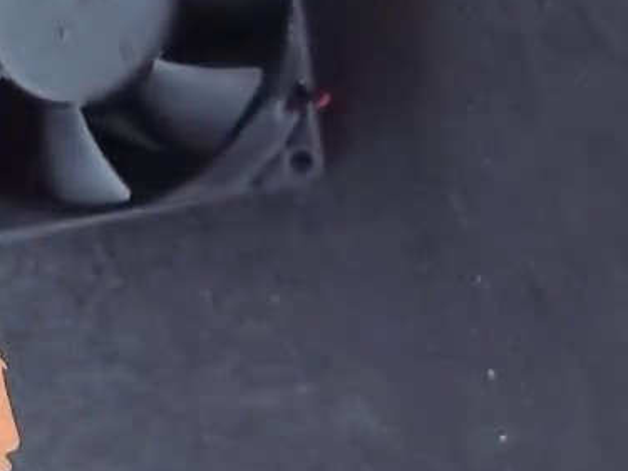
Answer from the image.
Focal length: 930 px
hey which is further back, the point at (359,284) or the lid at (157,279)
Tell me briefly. I can't tell, because I don't see any lid.
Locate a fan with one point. (94,25)
